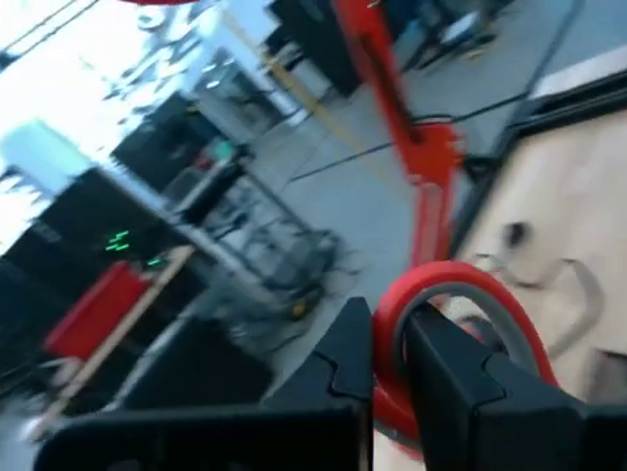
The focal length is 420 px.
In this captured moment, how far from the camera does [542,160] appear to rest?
0.605 metres

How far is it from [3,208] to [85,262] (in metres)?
0.658

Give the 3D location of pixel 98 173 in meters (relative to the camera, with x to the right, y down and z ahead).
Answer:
(-1.300, -0.378, 2.686)

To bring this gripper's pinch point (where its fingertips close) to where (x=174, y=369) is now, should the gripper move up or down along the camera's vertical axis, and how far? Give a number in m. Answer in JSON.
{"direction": "down", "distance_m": 0.630}

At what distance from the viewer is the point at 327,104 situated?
5847 mm

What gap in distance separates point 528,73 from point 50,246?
316.1 centimetres

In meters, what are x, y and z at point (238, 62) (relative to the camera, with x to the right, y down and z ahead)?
(-0.906, -2.120, 5.281)

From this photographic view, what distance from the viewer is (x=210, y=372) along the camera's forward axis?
218.0cm

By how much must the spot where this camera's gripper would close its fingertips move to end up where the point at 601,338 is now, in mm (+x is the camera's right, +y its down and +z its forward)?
(244, 74, 254)

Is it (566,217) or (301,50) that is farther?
(301,50)

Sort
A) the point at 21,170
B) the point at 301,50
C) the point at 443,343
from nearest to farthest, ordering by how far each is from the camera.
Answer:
1. the point at 443,343
2. the point at 21,170
3. the point at 301,50

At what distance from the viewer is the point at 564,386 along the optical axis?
1.174 ft

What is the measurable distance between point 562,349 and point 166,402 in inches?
79.74

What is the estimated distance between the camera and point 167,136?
8.606ft

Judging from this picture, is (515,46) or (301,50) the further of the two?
(301,50)

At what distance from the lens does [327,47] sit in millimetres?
5326

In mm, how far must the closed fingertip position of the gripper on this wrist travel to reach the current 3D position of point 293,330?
2501

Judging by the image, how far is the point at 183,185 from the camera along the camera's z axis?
2.658 metres

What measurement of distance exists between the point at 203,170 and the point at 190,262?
57.2 cm

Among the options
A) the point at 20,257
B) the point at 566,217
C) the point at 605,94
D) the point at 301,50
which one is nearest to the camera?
the point at 566,217

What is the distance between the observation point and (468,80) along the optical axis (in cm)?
332.0

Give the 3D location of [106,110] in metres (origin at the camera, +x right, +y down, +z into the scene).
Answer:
(-1.601, -0.971, 3.430)

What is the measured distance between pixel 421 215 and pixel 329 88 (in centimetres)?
563.7

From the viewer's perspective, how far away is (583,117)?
0.591m

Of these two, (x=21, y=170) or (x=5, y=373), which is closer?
(x=5, y=373)

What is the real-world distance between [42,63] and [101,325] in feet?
7.258

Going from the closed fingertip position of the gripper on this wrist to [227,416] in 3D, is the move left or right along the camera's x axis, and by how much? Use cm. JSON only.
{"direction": "left", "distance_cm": 2.7}
